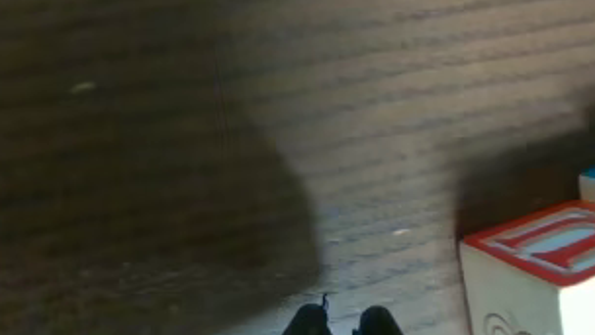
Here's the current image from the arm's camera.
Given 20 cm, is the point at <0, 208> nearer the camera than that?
yep
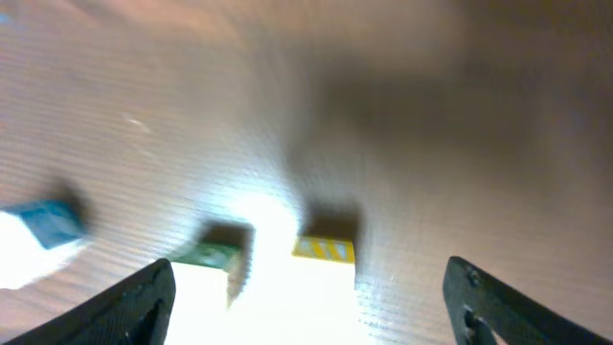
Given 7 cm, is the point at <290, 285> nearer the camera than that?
nope
